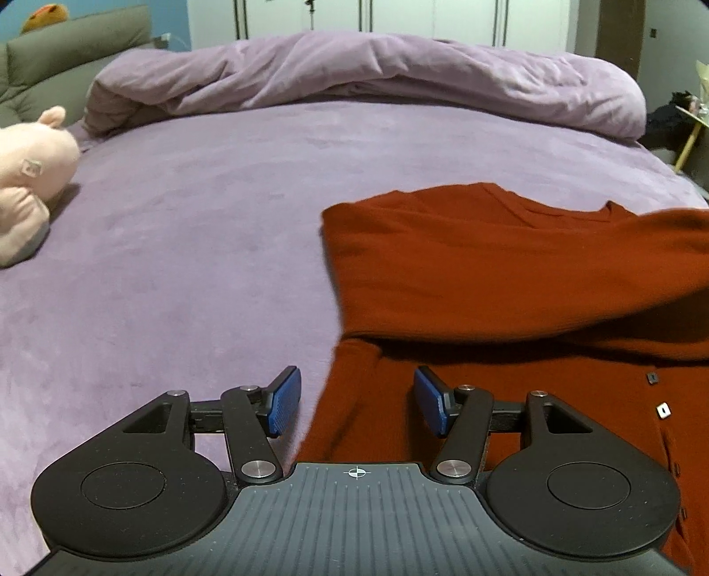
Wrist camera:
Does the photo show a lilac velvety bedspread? yes
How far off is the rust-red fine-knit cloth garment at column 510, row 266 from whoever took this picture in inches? about 8.1 inches
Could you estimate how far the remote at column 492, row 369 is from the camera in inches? remote not found
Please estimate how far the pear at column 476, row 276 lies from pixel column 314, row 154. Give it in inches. no pear in this image
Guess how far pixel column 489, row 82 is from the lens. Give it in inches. about 22.3 inches
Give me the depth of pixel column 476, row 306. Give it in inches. about 7.0 inches
